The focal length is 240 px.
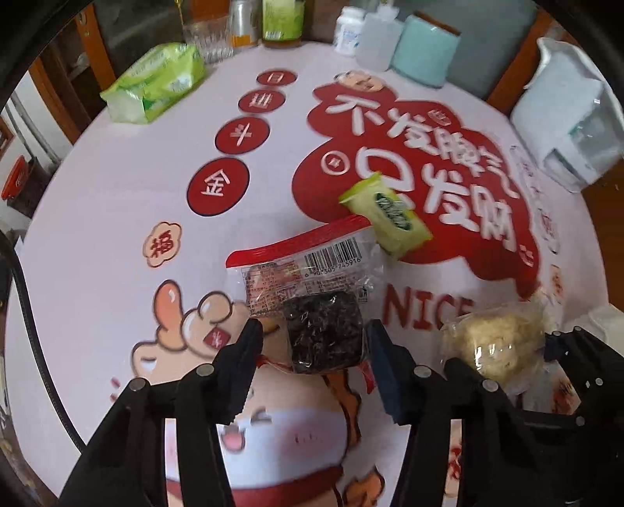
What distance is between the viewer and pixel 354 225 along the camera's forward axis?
0.458 feet

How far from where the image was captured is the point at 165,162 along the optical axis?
192mm

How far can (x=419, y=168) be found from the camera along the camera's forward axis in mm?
218

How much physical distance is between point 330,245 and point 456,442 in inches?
7.82

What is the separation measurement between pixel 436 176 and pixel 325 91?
0.17 m

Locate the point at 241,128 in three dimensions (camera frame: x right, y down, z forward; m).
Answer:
(-0.070, -0.140, 0.213)

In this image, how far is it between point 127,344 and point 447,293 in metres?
0.26

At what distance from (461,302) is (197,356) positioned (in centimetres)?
21.2

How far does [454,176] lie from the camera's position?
222 millimetres

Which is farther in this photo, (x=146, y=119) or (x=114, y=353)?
(x=146, y=119)

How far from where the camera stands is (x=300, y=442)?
131 millimetres

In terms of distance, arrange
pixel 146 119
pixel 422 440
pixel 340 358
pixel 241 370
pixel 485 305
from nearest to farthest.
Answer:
pixel 422 440 → pixel 241 370 → pixel 340 358 → pixel 485 305 → pixel 146 119

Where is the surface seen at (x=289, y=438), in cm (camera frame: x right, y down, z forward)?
(-1.4, 11.8, 13.1)

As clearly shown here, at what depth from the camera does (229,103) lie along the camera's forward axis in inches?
8.97

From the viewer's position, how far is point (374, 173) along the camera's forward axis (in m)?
0.19

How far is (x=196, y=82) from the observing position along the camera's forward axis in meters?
0.23

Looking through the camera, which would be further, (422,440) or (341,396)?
(341,396)

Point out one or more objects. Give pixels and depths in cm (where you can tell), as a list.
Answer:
- green tissue pack (156, 87): 19.5 cm
- white appliance (566, 116)
- pale teal canister (424, 55)
- drinking glass (209, 39)
